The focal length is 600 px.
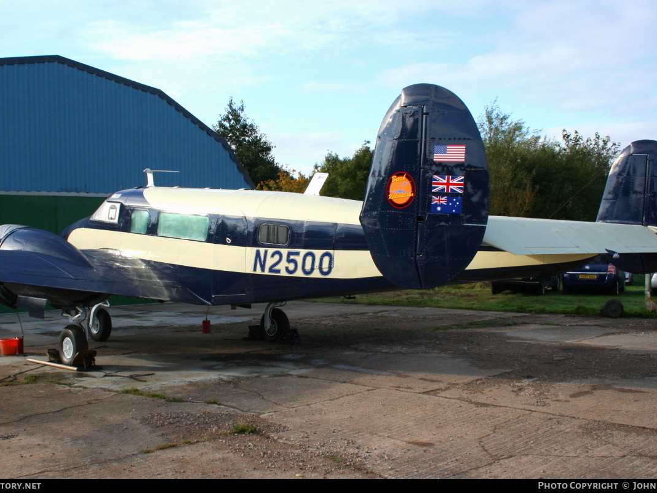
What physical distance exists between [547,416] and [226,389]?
14.3 ft

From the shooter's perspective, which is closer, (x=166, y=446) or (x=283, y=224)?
(x=166, y=446)

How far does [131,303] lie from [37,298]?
10.3m

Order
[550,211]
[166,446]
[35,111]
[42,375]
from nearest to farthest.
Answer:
1. [166,446]
2. [42,375]
3. [35,111]
4. [550,211]

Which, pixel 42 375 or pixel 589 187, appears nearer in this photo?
pixel 42 375

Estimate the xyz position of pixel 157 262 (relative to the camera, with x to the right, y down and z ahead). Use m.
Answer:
(-3.23, 0.30, 11.34)

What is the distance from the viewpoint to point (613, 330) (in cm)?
1389

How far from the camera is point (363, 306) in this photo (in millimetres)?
19974

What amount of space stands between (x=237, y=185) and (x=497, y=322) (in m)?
12.4

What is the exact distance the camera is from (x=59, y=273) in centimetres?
1034

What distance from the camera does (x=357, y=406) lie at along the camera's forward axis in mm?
7649

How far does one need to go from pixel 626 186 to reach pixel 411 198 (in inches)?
263

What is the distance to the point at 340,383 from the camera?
8944 millimetres

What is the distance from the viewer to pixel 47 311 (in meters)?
18.3

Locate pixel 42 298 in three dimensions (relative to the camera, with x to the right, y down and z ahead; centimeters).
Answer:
(-496, 91, 1043)

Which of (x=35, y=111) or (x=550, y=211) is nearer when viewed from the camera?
(x=35, y=111)

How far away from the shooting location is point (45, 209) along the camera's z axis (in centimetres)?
1885

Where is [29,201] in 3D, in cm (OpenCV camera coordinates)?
(-920, -138, 1851)

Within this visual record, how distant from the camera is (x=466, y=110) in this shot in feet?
26.2

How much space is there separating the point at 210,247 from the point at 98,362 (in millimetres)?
2900

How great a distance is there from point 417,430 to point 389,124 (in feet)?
13.4

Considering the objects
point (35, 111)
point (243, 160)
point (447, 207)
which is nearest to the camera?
point (447, 207)

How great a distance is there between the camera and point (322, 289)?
994cm
